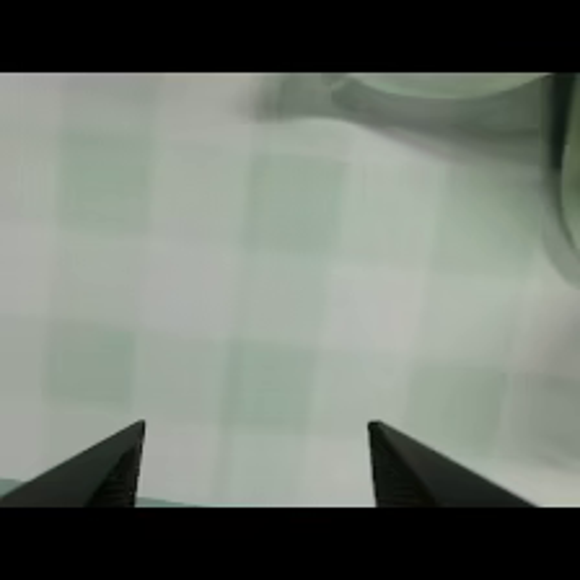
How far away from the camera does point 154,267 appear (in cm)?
26.4

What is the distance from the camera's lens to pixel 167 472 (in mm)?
274

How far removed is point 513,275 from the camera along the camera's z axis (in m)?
0.251

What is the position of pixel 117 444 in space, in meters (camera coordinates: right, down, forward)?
(-0.039, 0.035, 0.172)

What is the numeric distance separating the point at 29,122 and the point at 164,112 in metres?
0.060

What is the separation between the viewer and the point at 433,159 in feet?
0.813

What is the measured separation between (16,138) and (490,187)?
0.673 ft

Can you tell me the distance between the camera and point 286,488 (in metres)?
0.270

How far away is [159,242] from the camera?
0.862 ft

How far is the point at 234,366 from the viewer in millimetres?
265

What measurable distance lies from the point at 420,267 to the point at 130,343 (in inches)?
5.20

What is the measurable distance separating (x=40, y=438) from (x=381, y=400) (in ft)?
0.523

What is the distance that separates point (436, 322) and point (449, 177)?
61 mm

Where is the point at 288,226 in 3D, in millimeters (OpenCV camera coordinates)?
(16, -42, 257)

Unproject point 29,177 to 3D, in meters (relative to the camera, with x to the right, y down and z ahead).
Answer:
(-0.099, -0.064, 0.264)

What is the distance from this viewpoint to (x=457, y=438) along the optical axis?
0.262m

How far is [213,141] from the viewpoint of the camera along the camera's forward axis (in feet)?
0.838

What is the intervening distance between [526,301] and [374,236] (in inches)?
2.75
